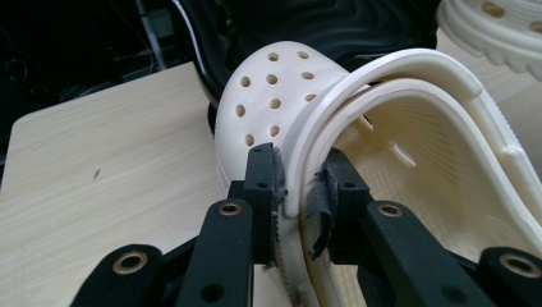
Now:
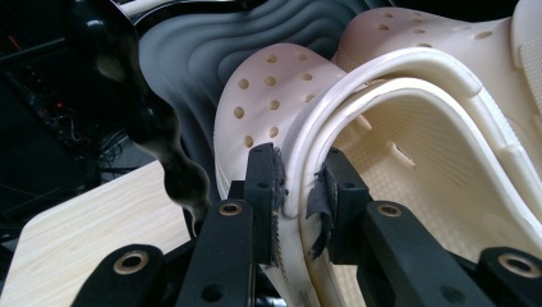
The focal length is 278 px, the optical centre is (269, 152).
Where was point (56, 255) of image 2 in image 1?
[55, 140]
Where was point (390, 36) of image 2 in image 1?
out of view
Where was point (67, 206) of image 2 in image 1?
[57, 109]
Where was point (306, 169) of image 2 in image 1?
moved
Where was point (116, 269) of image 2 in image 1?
on the gripper
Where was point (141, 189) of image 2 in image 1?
[130, 97]
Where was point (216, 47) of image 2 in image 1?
out of view
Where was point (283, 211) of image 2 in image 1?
moved
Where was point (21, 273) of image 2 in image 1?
[22, 152]
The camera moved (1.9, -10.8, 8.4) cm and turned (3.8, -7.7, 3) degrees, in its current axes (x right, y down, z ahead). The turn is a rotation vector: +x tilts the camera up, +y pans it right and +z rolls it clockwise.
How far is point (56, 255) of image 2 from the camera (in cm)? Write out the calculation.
Same point in image 1: (55, 140)
Lens distortion: small
Without the rotation = (55, 140) rotated by (-3.8, 7.7, -3) degrees = (109, 168)
Parallax in y = 168 - 255 = -87 px
Pixels from centre = 168 - 152 = 16 px
Depth = (focal length * move down - pixels from centre * move ahead) / parallax = (278 * (-10.8) - 16 * 8.4) / (-87) = (-3002.4 - 134.4) / (-87) = -3136.8 / (-87) = 36.1 cm
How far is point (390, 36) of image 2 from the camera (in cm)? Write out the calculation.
Same point in image 1: out of view, so can't triangulate
Depth ≈ 17.2 cm
